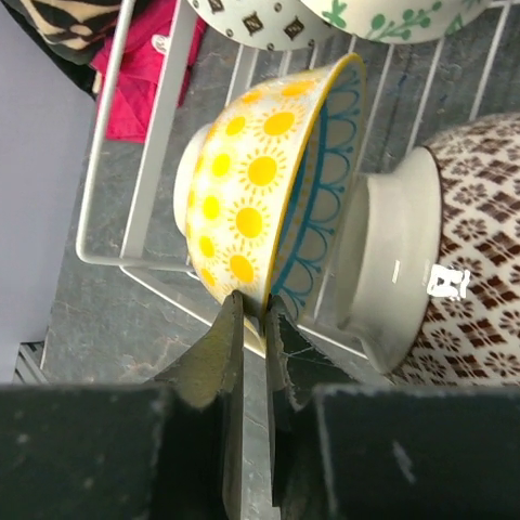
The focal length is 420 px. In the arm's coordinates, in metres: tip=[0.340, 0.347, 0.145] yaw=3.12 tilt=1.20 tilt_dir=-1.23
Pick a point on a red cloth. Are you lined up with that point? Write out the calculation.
Red cloth: pixel (140, 67)
Spot straight below the gripper: (410, 319)
Error right in the image ≈ -0.262 m
Error up in the image ≈ 0.268 m
Image right, in the arm's axes = (cos(yaw), sin(yaw)) = (cos(3.12), sin(3.12)) = (-1.000, 0.022)
Image up, in the arm's axes = (-sin(yaw), cos(yaw)) = (-0.022, -1.000)
Move = error right · image right + error up · image up = -0.262 · (-1.000, 0.022) + 0.268 · (-0.022, -1.000) = (0.256, -0.274) m
Goal = tip + move = (0.340, 0.347) + (0.256, -0.274) = (0.596, 0.073) m
Length of the move = √(0.256² + (-0.274)²) = 0.375 m
Lined up (within 0.02 m)? 0.375 ≥ 0.02, so no
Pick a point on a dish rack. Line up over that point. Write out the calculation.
Dish rack: pixel (130, 260)
Spot straight below the gripper: (410, 319)
Error right in the image ≈ -0.131 m
Error up in the image ≈ 0.036 m
Image right, in the arm's axes = (cos(yaw), sin(yaw)) = (cos(3.12), sin(3.12)) = (-1.000, 0.022)
Image up, in the arm's axes = (-sin(yaw), cos(yaw)) = (-0.022, -1.000)
Move = error right · image right + error up · image up = -0.131 · (-1.000, 0.022) + 0.036 · (-0.022, -1.000) = (0.130, -0.039) m
Goal = tip + move = (0.340, 0.347) + (0.130, -0.039) = (0.470, 0.308) m
Length of the move = √(0.130² + (-0.039)²) = 0.136 m
Already lined up (within 0.02 m)? 0.136 ≥ 0.02, so no
